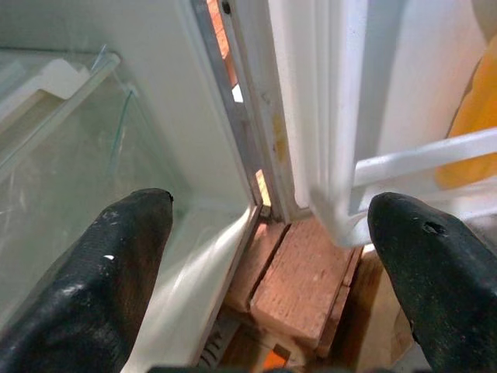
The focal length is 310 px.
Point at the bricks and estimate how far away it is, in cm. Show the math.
Position in the image: (299, 283)
Opposite edges: (271, 262), (337, 295)
Span in the image = √((337 − 271)² + (295 − 262)²) = 74 px
Real span ≈ 9.0 cm
Distance from the camera = focal length × real span / span in the image = 310 × 9.0 / 74 = 37.7 cm
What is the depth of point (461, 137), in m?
0.207
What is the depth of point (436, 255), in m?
0.068
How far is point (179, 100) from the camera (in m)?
0.282
